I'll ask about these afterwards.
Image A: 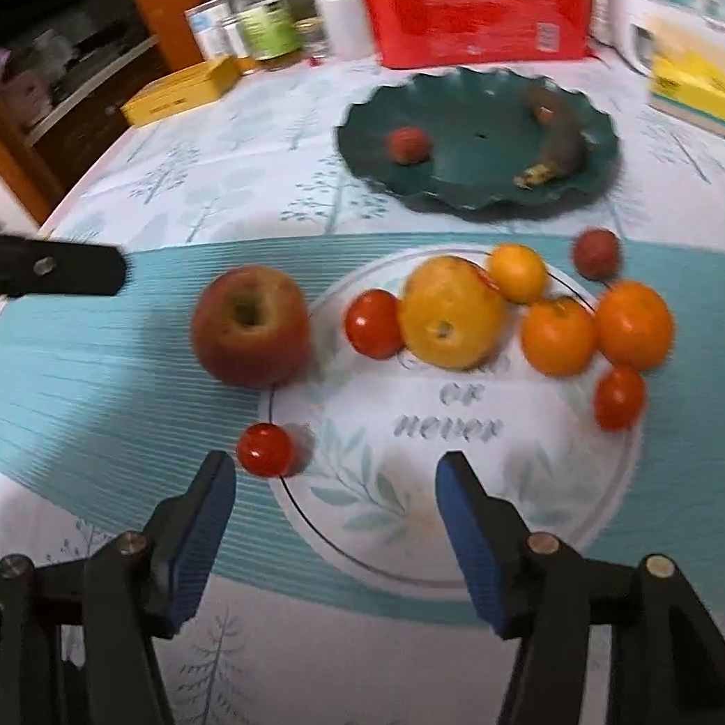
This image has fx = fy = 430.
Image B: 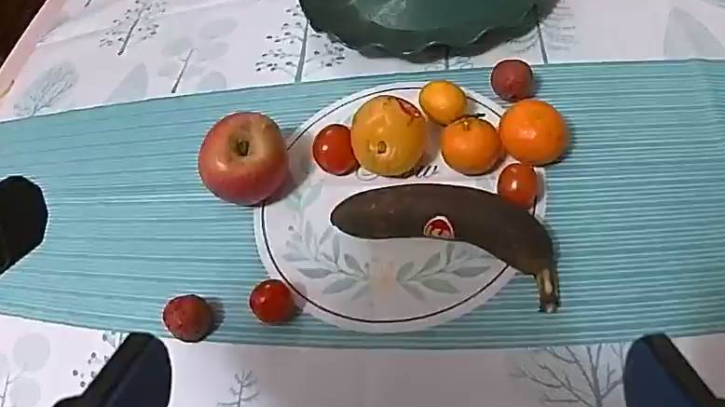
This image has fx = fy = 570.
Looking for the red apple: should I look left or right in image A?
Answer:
left
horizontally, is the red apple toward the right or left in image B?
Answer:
left
